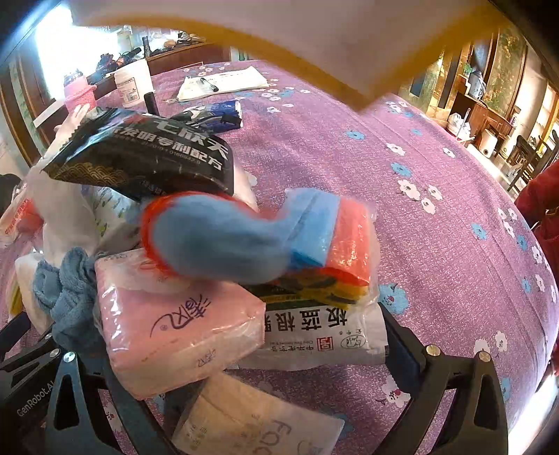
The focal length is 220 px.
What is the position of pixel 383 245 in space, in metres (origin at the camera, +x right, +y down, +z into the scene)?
(0.075, 0.003, 0.136)

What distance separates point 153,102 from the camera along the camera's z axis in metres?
0.11

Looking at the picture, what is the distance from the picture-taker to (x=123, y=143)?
0.07 metres

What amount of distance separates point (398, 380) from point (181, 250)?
0.10m

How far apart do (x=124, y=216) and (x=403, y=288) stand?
185 mm

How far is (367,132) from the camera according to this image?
0.23 m

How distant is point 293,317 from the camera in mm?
86

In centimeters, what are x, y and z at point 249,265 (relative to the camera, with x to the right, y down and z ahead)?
(-0.9, 0.8, 7.1)

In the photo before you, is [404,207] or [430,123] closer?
[404,207]

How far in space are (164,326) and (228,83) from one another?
451mm

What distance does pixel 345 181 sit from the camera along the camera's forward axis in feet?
0.56

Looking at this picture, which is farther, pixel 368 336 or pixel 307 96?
pixel 307 96

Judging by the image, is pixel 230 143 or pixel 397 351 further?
pixel 230 143

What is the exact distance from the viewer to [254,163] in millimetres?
184

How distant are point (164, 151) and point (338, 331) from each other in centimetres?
10.6

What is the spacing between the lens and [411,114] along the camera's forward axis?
27.6cm

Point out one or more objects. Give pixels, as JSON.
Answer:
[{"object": "yellow-rimmed bin", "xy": [349, 84]}]

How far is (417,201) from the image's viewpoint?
6.31 inches
